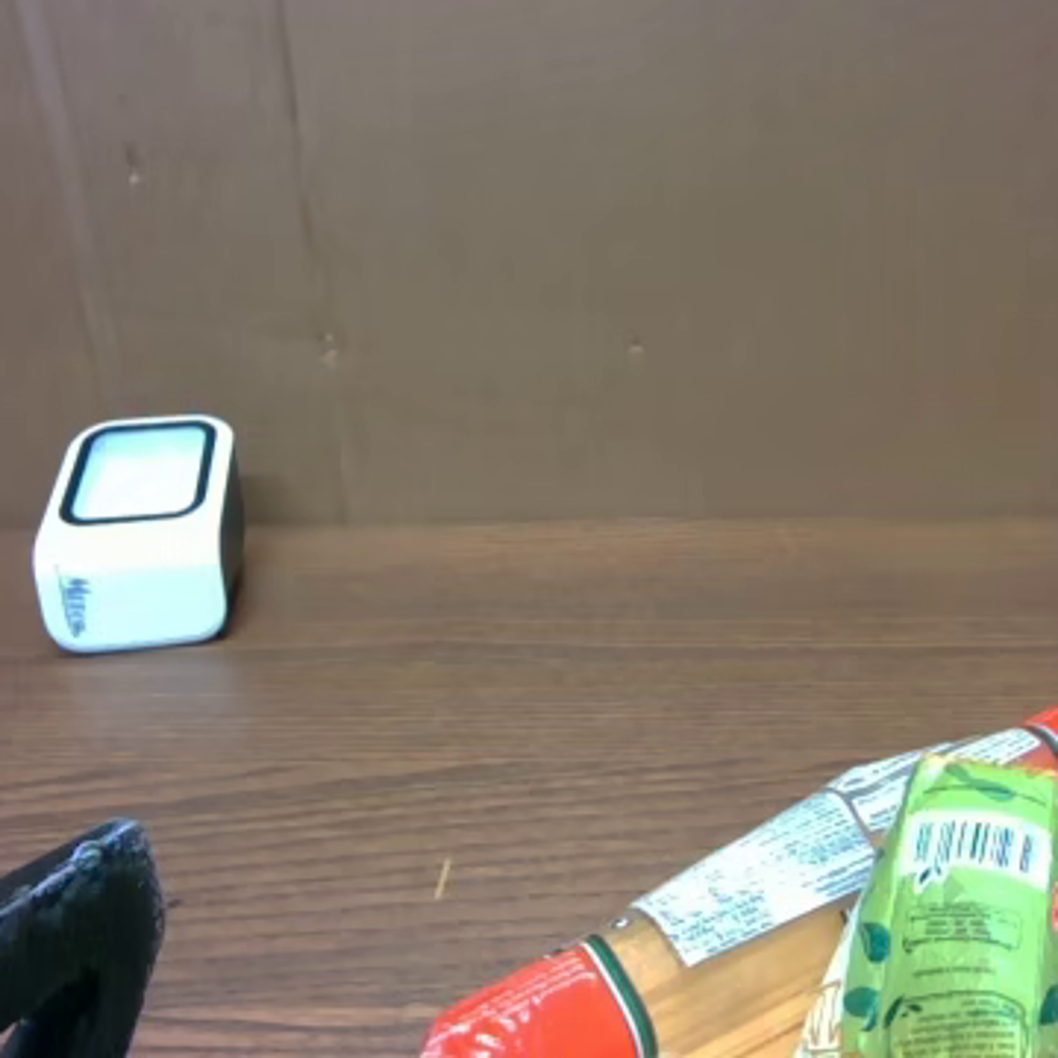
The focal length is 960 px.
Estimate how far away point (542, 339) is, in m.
0.602
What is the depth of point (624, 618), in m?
0.523
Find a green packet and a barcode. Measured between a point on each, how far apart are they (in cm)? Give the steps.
Green packet: pixel (965, 909), depth: about 22.0 cm
Barcode: pixel (959, 839), depth: about 23.9 cm
Gap in the image plane: about 1.2 cm
Depth gap = 23.9 - 22.0 = 1.9 cm
Distance = sqrt(gap in the image plane^2 + depth gap^2) = sqrt(1.2^2 + 1.9^2) = 2.2 cm
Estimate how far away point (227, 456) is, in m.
0.537
